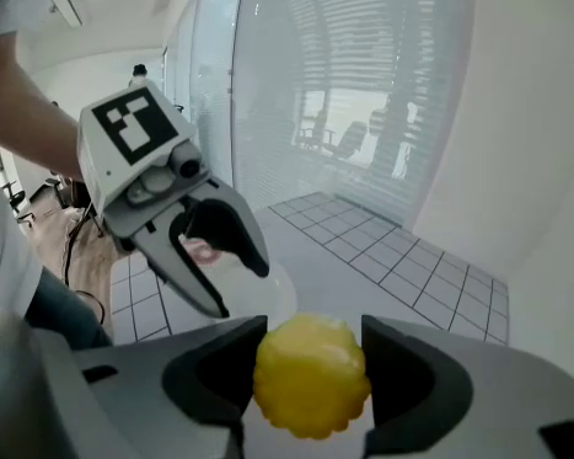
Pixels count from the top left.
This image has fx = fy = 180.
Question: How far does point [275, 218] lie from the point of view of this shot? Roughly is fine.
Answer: About 46 cm

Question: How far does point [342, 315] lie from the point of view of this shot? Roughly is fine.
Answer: About 24 cm

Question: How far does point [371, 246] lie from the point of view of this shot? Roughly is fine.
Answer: About 37 cm

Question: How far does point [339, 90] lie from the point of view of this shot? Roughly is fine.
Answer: About 45 cm

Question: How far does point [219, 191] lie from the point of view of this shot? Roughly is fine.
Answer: About 18 cm

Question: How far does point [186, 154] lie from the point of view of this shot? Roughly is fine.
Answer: About 13 cm

